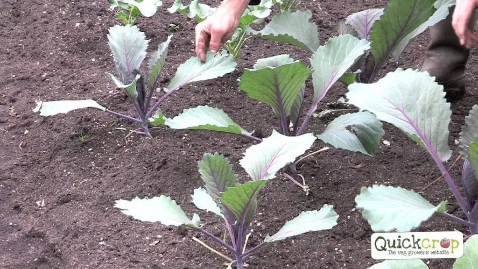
**Question:** What is the distance between the camera and the brown rubber boot in meters? No need to be exact.
**Answer:** 1.5 m

**Question:** In this picture, how far from the camera is the pale green leaf located at (409, 107) in meters? No need to be exact.
**Answer:** 1.1 m

**Question:** Could you work out the distance between the pale green leaf located at (409, 107) and pixel (111, 98) in meters? No need to be exact.
**Answer:** 0.7 m

**Question:** Compute the depth of the young cabbage seedling located at (291, 92) in camera coordinates. Measure in meters. No need to be exact.
**Answer:** 1.3 m

**Question:** Tell me the distance from the viewpoint to the purple cabbage plant located at (236, 197). Measure in meters. No need to be exact.
**Answer:** 1.1 m

**Question:** Between the young cabbage seedling located at (291, 92) and the brown rubber boot located at (446, 56), how far is it in meters? No need to be exact.
**Answer:** 0.5 m

**Question:** How much distance separates the camera from pixel (377, 216) in meters? No need to be exact.
**Answer:** 0.9 m

